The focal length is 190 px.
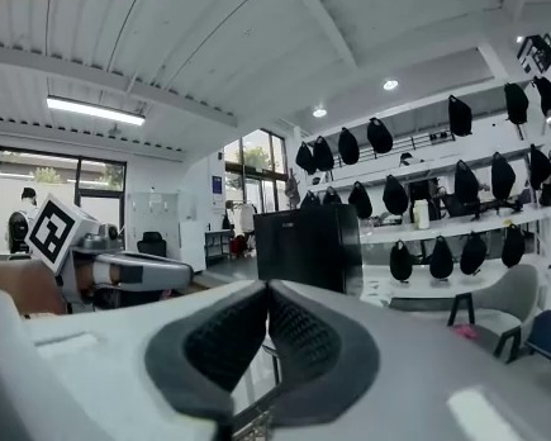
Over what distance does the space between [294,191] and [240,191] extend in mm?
3979

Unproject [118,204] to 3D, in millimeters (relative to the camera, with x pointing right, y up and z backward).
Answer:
(-3145, 205, -3149)

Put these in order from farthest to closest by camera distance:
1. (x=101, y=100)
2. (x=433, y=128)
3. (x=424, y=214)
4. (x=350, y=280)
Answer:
1. (x=101, y=100)
2. (x=433, y=128)
3. (x=424, y=214)
4. (x=350, y=280)

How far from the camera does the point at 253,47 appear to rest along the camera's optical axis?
1415mm

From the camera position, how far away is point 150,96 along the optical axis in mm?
1680

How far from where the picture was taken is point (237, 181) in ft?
18.284

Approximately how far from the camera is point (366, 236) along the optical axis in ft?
4.257

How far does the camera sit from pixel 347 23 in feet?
3.789

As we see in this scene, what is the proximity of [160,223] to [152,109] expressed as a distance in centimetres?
200.9

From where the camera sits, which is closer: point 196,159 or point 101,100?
point 101,100

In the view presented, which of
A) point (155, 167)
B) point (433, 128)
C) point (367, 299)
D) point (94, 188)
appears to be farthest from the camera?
point (155, 167)

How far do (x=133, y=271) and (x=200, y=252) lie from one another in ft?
13.036

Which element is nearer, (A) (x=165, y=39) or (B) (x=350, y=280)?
(B) (x=350, y=280)

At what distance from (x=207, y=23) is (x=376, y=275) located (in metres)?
2.493

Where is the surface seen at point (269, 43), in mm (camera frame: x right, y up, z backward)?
(-46, 1724, -1385)

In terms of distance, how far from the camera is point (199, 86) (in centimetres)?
191.1

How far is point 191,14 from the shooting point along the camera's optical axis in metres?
0.911

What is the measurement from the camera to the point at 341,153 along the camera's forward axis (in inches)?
51.54

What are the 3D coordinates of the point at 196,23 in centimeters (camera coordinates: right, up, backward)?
(-66.7, 164.1, -101.0)

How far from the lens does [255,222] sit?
3.105 ft

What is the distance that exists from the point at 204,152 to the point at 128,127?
5.110 feet

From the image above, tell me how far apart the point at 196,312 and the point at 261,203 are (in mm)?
6613

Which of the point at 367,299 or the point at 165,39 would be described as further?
the point at 165,39
